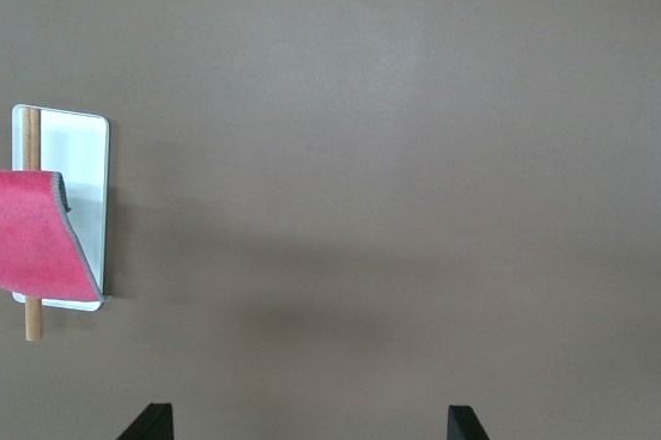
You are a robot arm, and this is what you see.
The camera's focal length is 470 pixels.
Question: Guess how far the towel @ (10, 238) is from the lens. Answer in cm. No need to be exact.
Answer: 43

Question: What's the horizontal offset of the towel @ (10, 238) from the tool tip in this view? Answer in cm. No need to be exact. Count right as positive.
Answer: -30

Question: From the gripper's perspective, how far above or below its aim is the towel @ (10, 238)? Answer in cm. No need to be exact. Use signs: + is up.
Answer: +4

